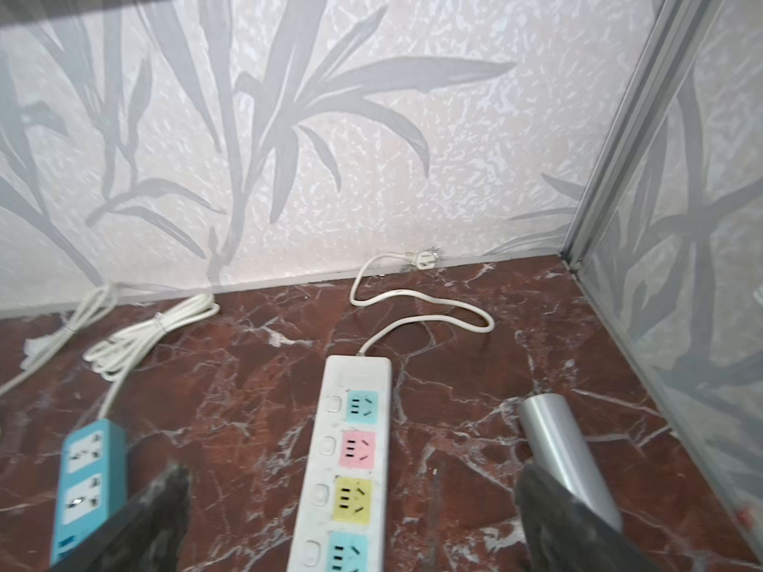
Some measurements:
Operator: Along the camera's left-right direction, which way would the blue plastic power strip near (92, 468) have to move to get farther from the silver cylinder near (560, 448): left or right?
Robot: left
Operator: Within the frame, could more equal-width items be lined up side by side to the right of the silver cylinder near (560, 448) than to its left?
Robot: no
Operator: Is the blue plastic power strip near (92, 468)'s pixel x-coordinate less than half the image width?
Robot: yes
